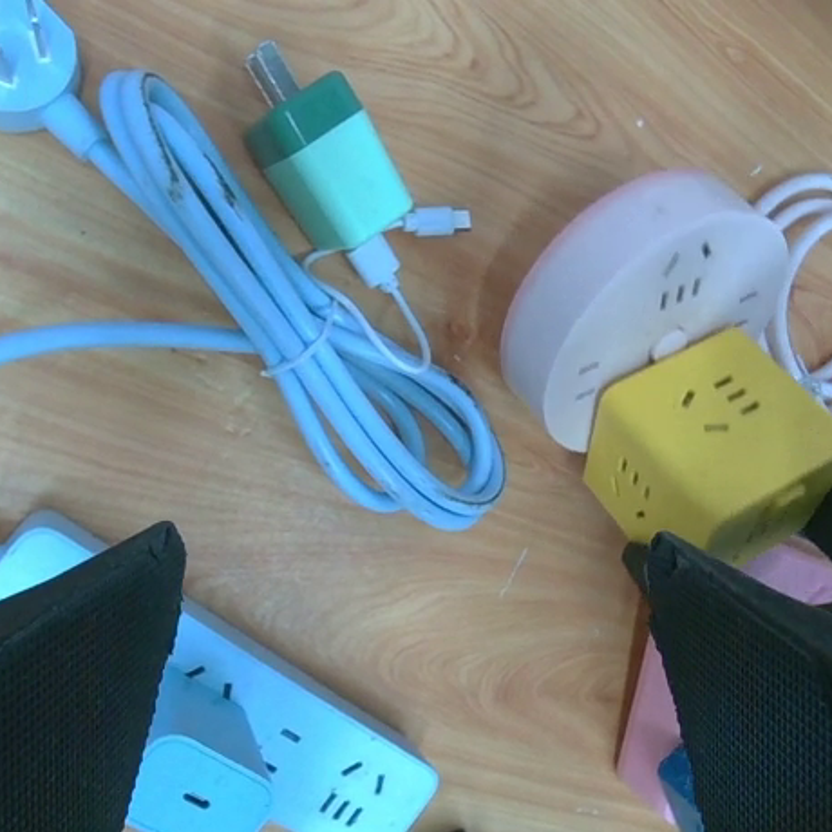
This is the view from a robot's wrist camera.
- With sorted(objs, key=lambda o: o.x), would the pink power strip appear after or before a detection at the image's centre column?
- After
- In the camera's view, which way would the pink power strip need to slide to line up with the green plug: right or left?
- Left
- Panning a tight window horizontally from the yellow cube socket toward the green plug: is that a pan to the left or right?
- Left
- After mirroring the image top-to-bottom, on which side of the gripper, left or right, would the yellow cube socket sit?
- Right
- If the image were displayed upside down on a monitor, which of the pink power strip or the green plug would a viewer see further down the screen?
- The green plug
